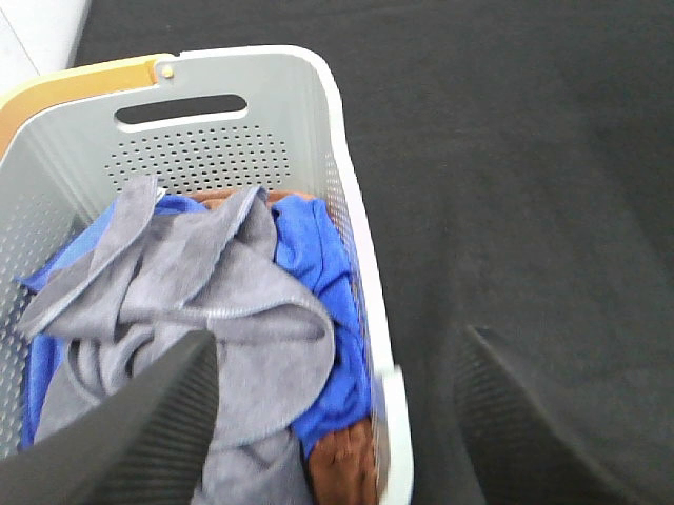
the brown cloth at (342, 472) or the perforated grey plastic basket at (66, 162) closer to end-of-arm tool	brown cloth
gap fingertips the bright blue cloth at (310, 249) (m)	0.30
